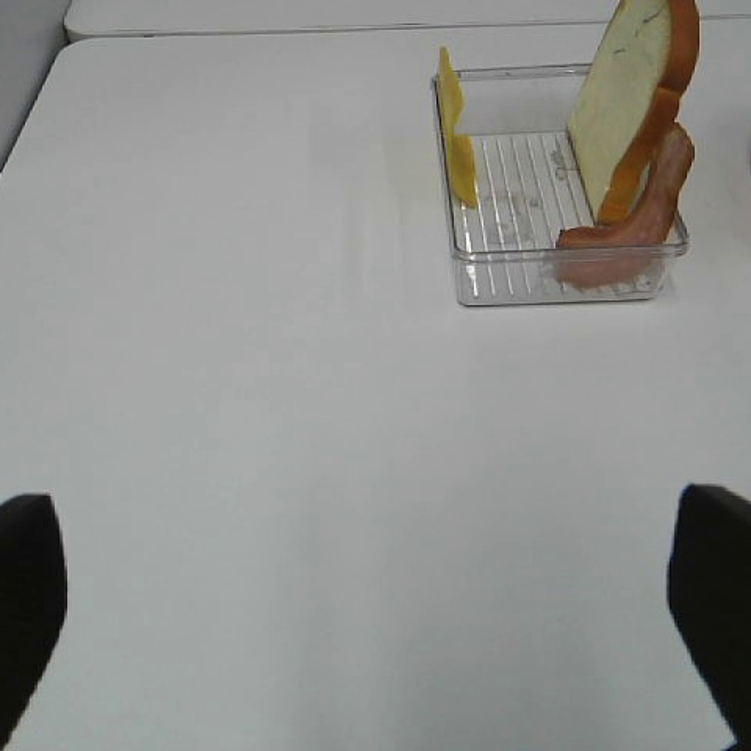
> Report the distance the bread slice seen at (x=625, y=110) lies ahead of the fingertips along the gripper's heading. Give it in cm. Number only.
39.8
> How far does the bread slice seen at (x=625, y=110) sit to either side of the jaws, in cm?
right by 16.6
